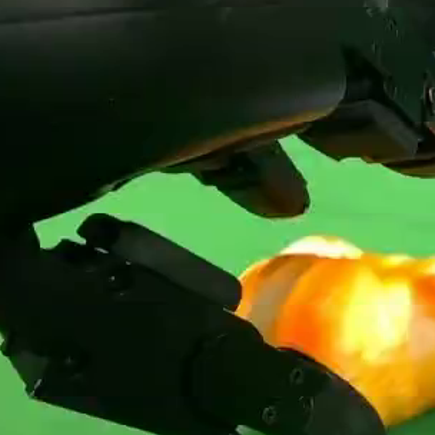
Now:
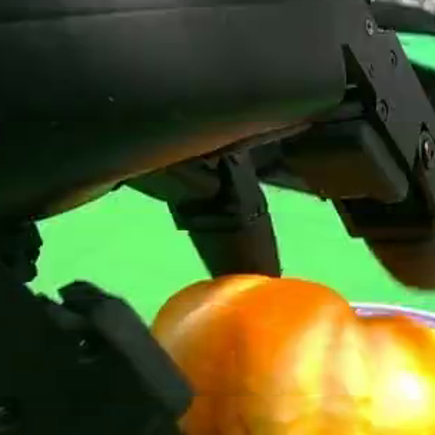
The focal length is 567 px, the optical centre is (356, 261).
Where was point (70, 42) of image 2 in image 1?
on the gripper
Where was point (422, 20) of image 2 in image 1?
out of view
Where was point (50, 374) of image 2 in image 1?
on the gripper
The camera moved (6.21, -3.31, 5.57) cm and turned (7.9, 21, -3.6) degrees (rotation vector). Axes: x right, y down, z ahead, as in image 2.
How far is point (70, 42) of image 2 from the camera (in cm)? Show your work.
In image 1: it moves with the camera, so can't triangulate
Depth by eye ≈ 5.8 cm
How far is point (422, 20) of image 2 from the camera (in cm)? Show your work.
In image 1: out of view, so can't triangulate
Depth by eye ≈ 115.3 cm
